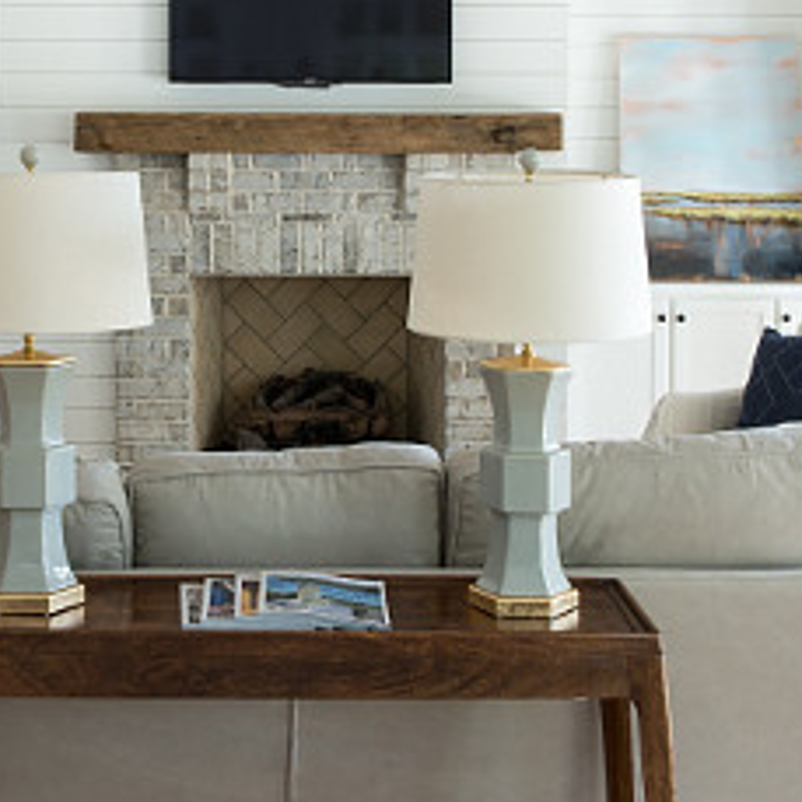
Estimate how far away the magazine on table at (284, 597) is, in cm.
269.1
